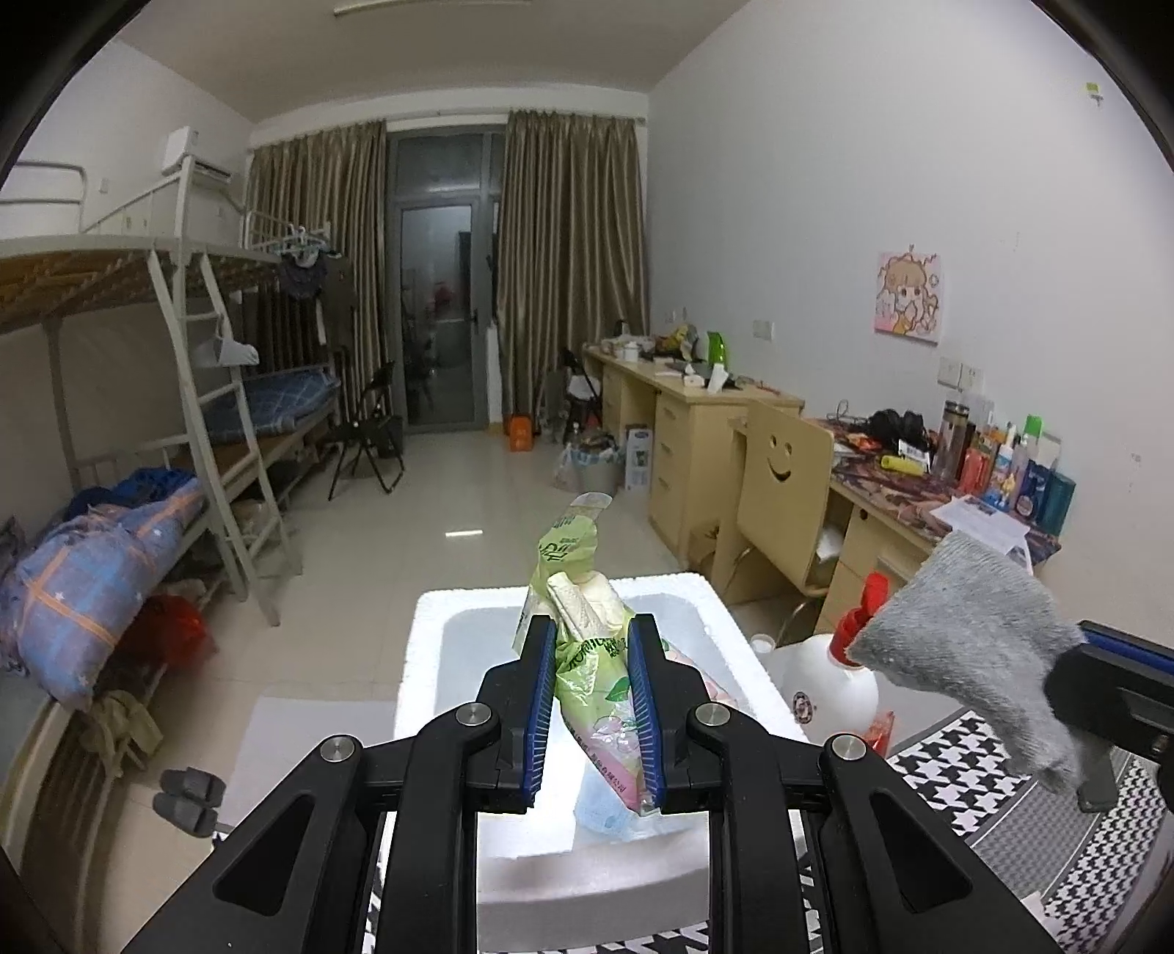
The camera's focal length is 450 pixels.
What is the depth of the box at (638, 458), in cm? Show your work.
Physical size ≈ 35.2 cm
Opposite edges: (637, 488), (640, 427)
Size in pixels = √((640 - 637)² + (488 - 427)²) = 61 px
Distance from the camera = focal length · physical size / size in pixels = 450 · 35.2 / 61 = 259.7 cm
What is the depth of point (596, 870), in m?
0.11
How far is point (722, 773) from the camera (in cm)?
6.5
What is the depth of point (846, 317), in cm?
141.3
